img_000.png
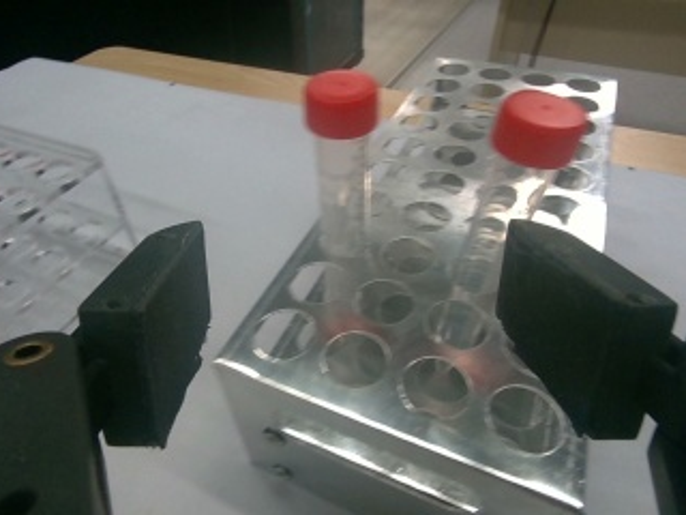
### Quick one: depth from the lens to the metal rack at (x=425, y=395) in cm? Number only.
12.8

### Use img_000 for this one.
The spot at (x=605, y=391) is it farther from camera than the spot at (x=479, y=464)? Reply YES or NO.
NO.

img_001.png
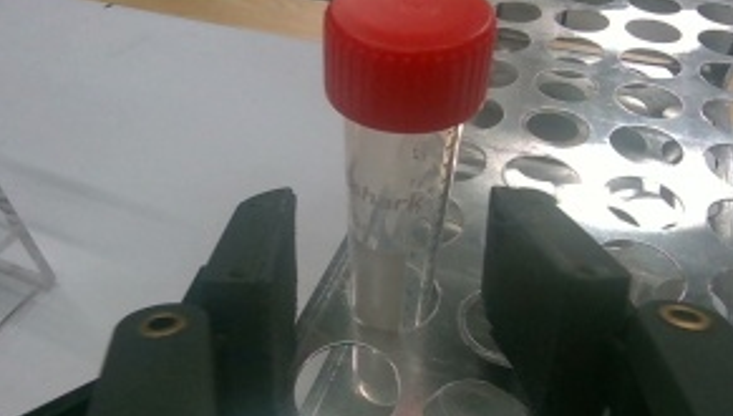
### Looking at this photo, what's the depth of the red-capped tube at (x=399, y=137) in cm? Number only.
6.9

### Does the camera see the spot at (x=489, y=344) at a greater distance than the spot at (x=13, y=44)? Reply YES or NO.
NO.

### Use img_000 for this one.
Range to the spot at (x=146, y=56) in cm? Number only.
55.0

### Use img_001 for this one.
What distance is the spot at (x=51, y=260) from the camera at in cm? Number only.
21.2

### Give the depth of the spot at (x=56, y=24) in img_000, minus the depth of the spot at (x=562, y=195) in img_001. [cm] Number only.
79.9

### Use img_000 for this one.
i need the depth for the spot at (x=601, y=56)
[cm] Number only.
131.0

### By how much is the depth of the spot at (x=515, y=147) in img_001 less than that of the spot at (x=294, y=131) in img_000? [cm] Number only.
22.8

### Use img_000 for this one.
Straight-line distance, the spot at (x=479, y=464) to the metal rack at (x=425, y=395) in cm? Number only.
2.1

